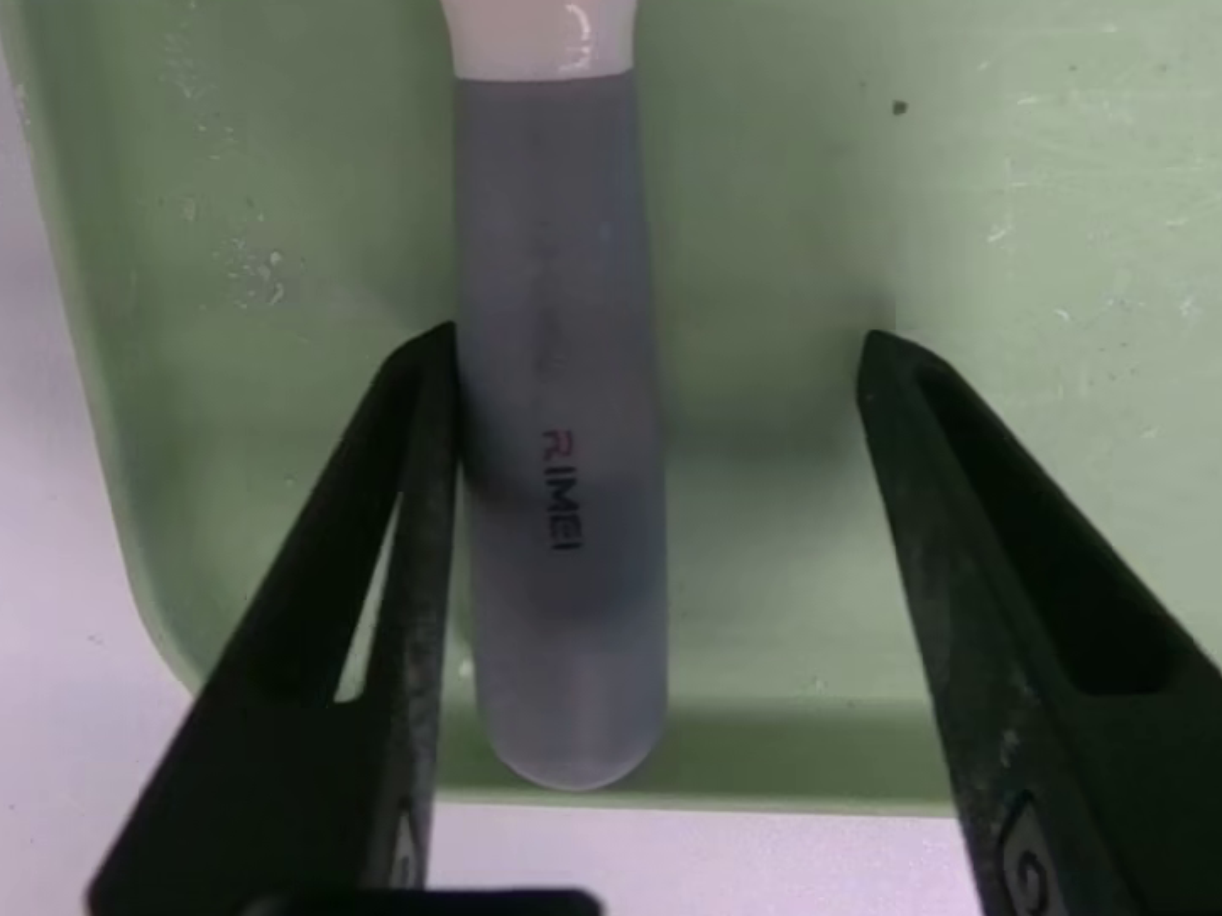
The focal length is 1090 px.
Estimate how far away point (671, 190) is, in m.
0.118
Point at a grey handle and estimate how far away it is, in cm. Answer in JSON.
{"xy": [560, 382], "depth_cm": 11.9}
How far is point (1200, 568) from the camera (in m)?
0.134
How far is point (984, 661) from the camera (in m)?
0.094
